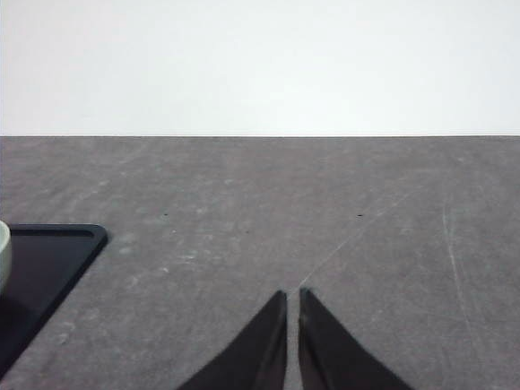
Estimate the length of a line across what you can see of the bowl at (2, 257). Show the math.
Physical size: about 5.0 cm
Opposite edges: (4, 222), (4, 286)
Size in the image = 286 - 222 = 64 px
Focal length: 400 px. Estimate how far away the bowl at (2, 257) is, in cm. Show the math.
Distance from the camera = focal length * physical size / size in the image = 400 * 5.0 / 64 = 31.2 cm
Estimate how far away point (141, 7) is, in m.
0.639
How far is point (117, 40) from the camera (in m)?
0.662
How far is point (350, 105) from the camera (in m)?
0.707
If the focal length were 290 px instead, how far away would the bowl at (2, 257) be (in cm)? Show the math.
Distance from the camera = focal length * physical size / size in the image = 290 * 5.0 / 64 = 22.7 cm
